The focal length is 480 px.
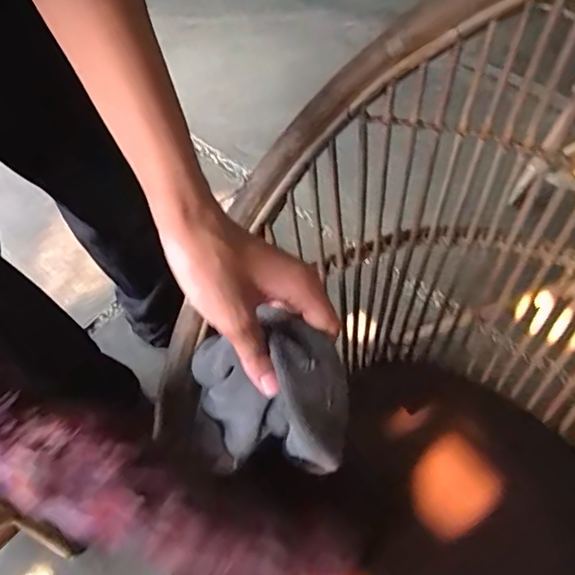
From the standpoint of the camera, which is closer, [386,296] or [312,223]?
[312,223]

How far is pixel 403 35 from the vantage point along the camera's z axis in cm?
35.5

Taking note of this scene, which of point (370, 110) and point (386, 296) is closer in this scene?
point (370, 110)

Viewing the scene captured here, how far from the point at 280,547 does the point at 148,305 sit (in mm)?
527

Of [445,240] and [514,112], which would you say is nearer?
[514,112]

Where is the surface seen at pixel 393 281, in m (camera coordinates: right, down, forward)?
(0.115, -0.007, 0.519)

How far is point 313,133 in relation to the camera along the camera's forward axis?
0.404 meters

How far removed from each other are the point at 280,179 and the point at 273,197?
17 mm

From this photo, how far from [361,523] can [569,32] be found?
0.435m

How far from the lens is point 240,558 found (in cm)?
35.7

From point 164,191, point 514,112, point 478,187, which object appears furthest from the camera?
point 478,187

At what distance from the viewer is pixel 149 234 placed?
0.596 metres

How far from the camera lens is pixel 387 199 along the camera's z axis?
453mm

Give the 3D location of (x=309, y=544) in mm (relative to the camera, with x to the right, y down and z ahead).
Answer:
(17, 200, 370)

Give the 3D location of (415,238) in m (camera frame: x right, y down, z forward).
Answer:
(0.132, -0.050, 0.489)

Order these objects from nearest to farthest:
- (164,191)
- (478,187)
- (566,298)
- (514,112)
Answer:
(164,191) → (514,112) → (478,187) → (566,298)

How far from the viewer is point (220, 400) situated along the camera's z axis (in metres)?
0.380

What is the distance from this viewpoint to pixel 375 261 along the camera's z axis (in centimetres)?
49.7

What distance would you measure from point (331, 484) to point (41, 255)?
0.941 m

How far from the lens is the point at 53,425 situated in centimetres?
36.0

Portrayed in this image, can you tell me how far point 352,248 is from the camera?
1.572ft

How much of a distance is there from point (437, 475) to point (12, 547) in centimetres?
74.3

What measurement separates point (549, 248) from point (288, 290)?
0.298 metres
